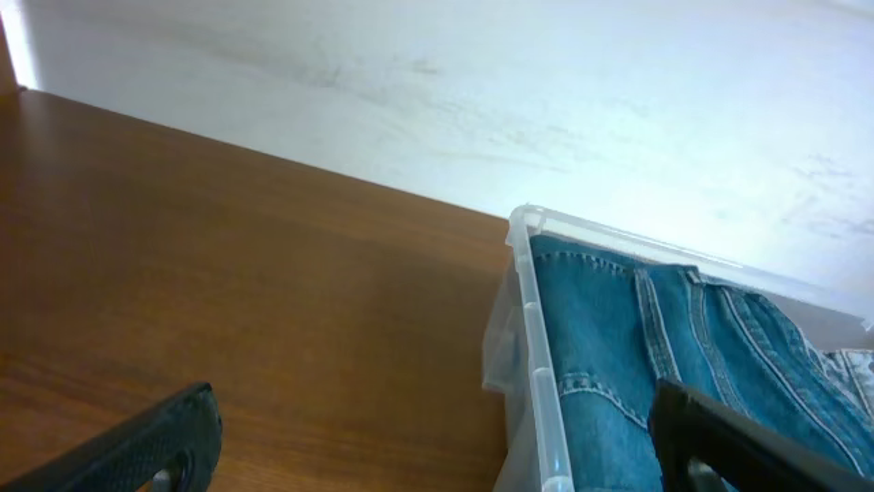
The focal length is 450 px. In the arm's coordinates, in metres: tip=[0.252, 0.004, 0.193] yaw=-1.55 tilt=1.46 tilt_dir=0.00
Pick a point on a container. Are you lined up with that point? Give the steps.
Container: pixel (536, 391)
Going straight down, the gripper lands: below the picture
Offset right in the picture ≈ 0.071 m
Offset up in the picture ≈ 0.082 m
Picture right, in the arm's axes = (cos(yaw), sin(yaw)) = (cos(-1.55), sin(-1.55)) = (0.021, -1.000)
Picture up, in the arm's axes = (-sin(yaw), cos(yaw)) = (1.000, 0.021)
Move = offset right × picture right + offset up × picture up = 0.071 × (0.021, -1.000) + 0.082 × (1.000, 0.021) = (0.083, -0.069) m
Target = tip + move = (0.252, 0.004) + (0.083, -0.069) = (0.335, -0.065) m
Distance to move = √(0.083² + (-0.069)²) = 0.108 m
Lined up (within 0.02 m)? 0.108 ≥ 0.02, so no
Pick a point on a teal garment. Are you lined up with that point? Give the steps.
Teal garment: pixel (647, 321)
Going straight down, the gripper lands: below the picture
Offset right in the picture ≈ 0.166 m
Offset up in the picture ≈ 0.161 m
Picture right, in the arm's axes = (cos(yaw), sin(yaw)) = (cos(-1.55), sin(-1.55)) = (0.021, -1.000)
Picture up, in the arm's axes = (-sin(yaw), cos(yaw)) = (1.000, 0.021)
Move = offset right × picture right + offset up × picture up = 0.166 × (0.021, -1.000) + 0.161 × (1.000, 0.021) = (0.164, -0.163) m
Target = tip + move = (0.252, 0.004) + (0.164, -0.163) = (0.416, -0.159) m
Distance to move = √(0.164² + (-0.163)²) = 0.231 m
Lined up (within 0.02 m)? 0.231 ≥ 0.02, so no
